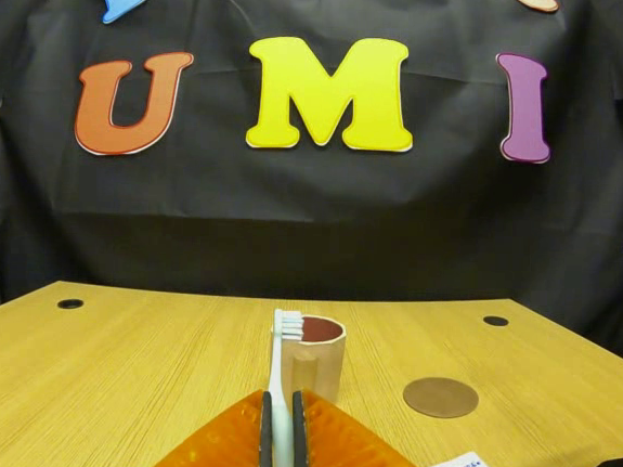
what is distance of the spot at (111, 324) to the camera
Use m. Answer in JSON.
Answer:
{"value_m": 0.465}
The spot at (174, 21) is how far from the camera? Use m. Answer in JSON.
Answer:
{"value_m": 0.640}
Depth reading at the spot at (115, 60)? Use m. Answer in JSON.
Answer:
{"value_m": 0.635}
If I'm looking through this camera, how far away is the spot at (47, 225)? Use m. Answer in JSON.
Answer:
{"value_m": 0.636}
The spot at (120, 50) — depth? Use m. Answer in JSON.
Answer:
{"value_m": 0.635}
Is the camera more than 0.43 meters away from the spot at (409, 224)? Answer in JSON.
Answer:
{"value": true}
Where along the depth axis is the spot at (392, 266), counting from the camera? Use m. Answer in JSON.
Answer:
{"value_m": 0.690}
